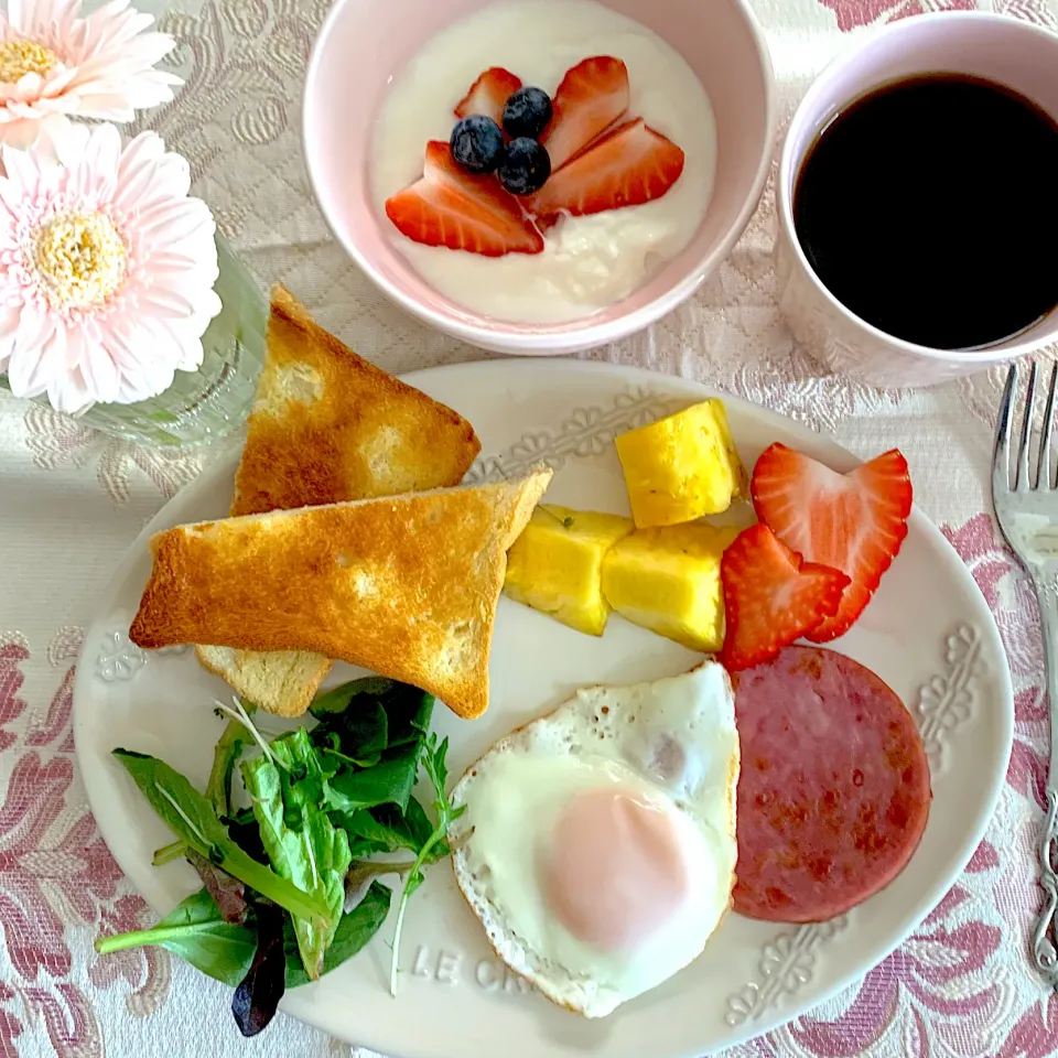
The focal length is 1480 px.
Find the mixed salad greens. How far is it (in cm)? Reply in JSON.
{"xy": [298, 842], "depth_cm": 39.4}
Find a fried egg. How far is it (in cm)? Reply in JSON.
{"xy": [604, 837], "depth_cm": 42.2}
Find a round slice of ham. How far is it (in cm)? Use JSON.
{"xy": [822, 786], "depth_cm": 42.2}
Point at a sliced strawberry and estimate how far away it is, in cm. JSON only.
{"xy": [837, 519], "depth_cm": 41.4}
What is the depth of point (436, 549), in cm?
40.2
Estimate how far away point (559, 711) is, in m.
0.43
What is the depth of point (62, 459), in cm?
43.7
